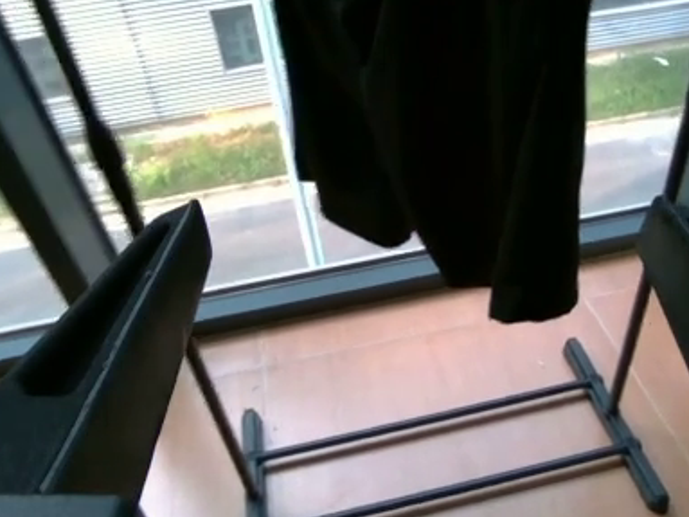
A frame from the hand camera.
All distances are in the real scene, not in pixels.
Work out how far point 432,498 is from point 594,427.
Approximately 38.0 centimetres

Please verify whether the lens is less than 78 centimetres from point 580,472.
No

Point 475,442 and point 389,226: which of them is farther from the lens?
Point 475,442

